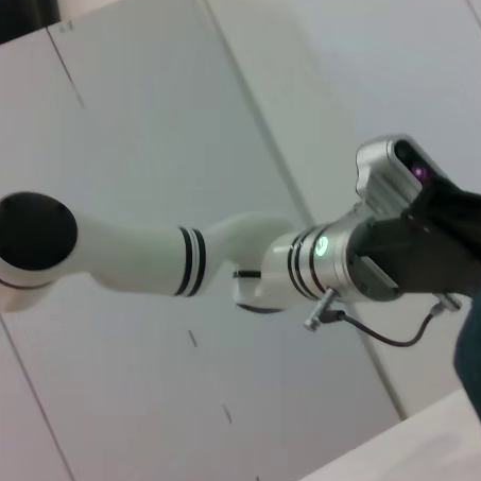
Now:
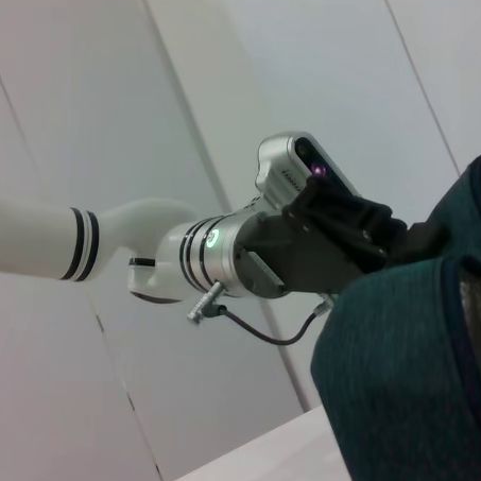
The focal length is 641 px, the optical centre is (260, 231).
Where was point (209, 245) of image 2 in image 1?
[319, 253]
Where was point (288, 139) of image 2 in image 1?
[387, 143]
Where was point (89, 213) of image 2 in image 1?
[195, 231]
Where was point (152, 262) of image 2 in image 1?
[257, 274]
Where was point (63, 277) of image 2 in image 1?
[175, 293]
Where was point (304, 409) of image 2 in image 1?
[401, 416]
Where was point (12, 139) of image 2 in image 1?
[99, 165]
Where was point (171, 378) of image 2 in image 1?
[264, 387]
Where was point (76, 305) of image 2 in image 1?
[169, 319]
